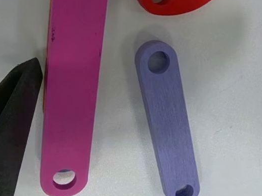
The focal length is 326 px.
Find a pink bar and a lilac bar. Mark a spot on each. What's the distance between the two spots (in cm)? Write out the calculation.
Pink bar: pixel (77, 49), depth ≈ 12.4 cm
Lilac bar: pixel (167, 123), depth ≈ 14.9 cm
Gap across the image ≈ 4.8 cm
Depth gap = 14.9 - 12.4 = 2.5 cm
Straight-line distance = √(gap across the image² + depth gap²) = √(4.8² + 2.5²) = 5.4 cm
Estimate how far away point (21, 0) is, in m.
0.120
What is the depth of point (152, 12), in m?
0.132
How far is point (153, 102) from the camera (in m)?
0.144
